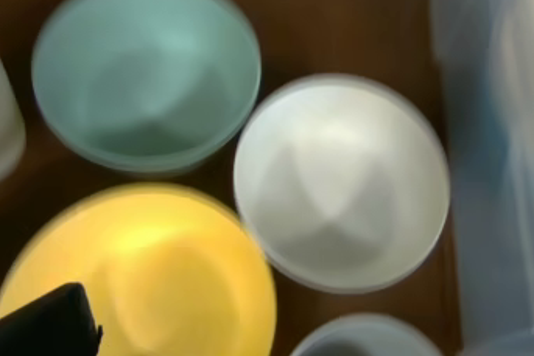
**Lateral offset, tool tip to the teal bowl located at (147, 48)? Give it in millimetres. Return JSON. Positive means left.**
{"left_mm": 128}

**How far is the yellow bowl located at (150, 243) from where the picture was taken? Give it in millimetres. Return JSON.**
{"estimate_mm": 277}

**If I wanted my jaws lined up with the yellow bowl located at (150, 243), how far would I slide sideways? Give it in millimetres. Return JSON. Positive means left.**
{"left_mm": 105}

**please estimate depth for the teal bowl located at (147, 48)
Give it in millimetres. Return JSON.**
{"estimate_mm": 333}

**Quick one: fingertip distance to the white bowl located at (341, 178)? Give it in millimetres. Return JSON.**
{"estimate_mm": 229}

